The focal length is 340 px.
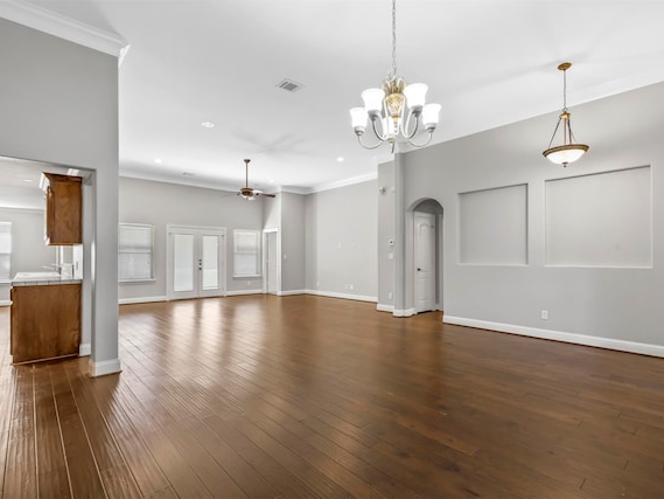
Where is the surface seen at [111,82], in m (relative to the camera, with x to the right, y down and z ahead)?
(-2.27, -1.72, 3.55)

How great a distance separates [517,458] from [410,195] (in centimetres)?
525

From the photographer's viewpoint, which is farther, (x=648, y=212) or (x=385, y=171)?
(x=385, y=171)

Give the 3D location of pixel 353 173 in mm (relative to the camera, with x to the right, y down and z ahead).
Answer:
(558, -1999, 8870)

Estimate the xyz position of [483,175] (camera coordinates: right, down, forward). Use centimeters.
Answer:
(249, -121, 548)

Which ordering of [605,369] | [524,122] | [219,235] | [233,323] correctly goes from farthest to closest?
[219,235]
[233,323]
[524,122]
[605,369]

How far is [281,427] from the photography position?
7.80 ft

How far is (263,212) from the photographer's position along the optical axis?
11.1m

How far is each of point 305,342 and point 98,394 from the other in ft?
7.73

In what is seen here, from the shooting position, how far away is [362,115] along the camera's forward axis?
3178 mm

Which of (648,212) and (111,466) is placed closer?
(111,466)

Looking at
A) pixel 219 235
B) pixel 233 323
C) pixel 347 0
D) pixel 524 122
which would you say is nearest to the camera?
pixel 347 0

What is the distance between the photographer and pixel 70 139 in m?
3.33

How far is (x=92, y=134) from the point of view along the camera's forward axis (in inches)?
136

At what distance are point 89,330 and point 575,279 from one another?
6391mm

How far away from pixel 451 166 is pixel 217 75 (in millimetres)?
3996

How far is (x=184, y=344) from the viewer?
15.3 feet

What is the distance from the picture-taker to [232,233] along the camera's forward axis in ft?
34.2

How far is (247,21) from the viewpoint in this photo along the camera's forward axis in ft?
10.2

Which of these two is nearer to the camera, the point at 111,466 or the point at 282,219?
the point at 111,466

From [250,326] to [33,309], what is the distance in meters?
2.80

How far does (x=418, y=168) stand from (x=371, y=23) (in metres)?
3.68

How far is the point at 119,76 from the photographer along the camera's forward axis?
409 centimetres
